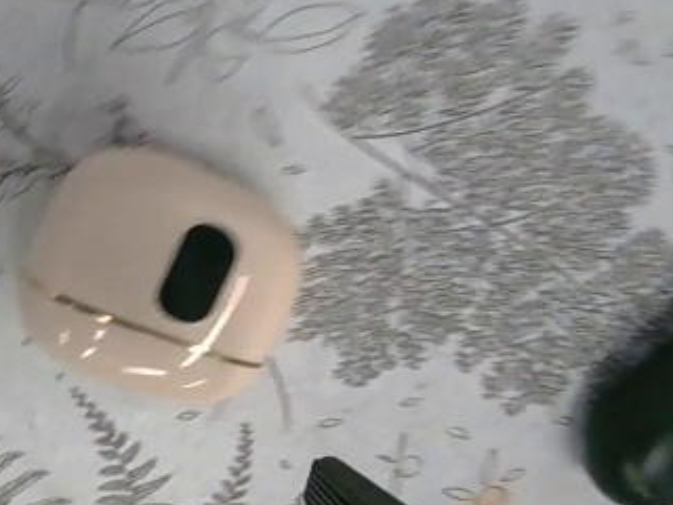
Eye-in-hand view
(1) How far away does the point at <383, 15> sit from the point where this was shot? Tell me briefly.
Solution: From where the picture was taken, the point at <383, 15> is about 19.2cm away.
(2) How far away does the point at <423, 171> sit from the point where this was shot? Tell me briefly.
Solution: From where the picture was taken, the point at <423, 171> is about 21.0cm away.
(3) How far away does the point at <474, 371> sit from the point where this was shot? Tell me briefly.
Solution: From where the picture was taken, the point at <474, 371> is about 23.7cm away.
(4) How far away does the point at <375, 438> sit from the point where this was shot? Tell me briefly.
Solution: From where the picture was taken, the point at <375, 438> is about 23.0cm away.
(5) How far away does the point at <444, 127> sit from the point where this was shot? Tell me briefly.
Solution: From where the picture was taken, the point at <444, 127> is about 20.8cm away.
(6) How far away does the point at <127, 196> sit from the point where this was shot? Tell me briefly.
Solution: From where the picture was taken, the point at <127, 196> is about 15.8cm away.
